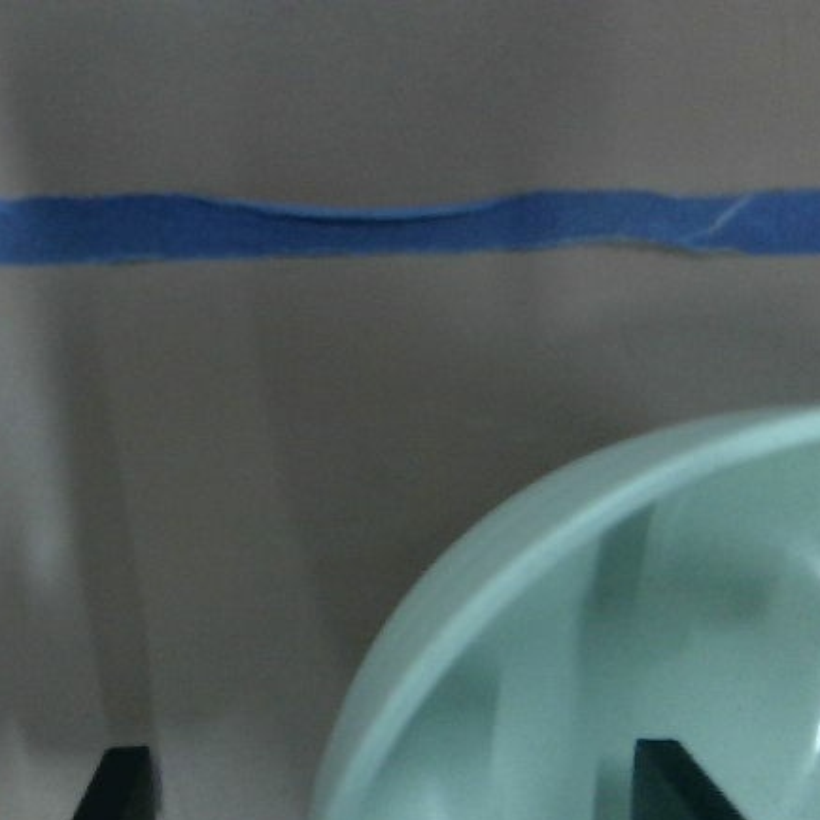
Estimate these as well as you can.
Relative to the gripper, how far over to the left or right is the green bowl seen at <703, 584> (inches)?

right: 2.1 inches

